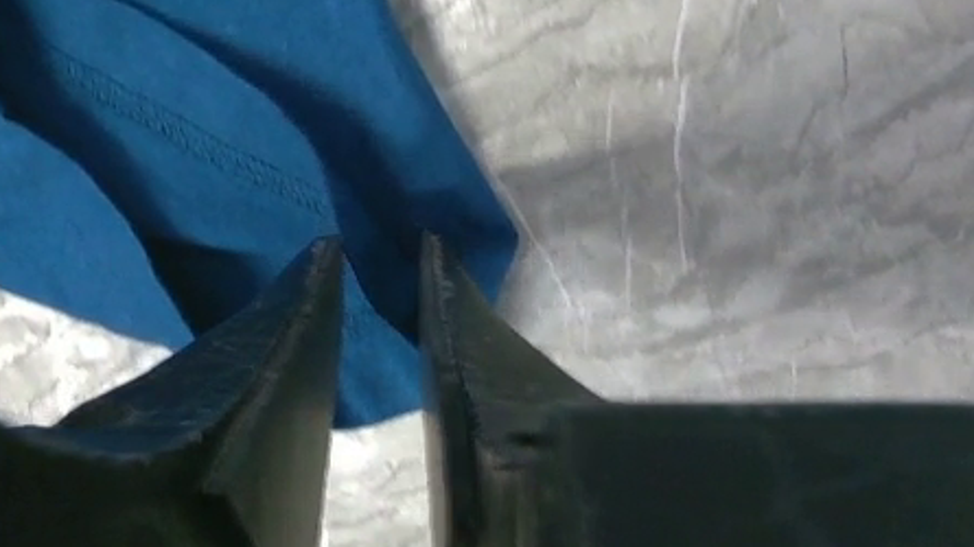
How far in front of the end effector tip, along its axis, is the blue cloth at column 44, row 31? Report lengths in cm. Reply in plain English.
In the pointing direction, the distance still to close between the jaws and the blue cloth at column 44, row 31 is 5.3 cm.
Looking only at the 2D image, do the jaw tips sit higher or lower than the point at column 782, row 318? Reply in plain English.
In the 2D image, the jaw tips appear higher than the point at column 782, row 318.
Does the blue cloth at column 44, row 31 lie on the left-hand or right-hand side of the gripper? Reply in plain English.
Relative to my fingers, the blue cloth at column 44, row 31 is on my left.
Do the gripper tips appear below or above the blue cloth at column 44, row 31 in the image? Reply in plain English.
In the image, the gripper tips are below the blue cloth at column 44, row 31.
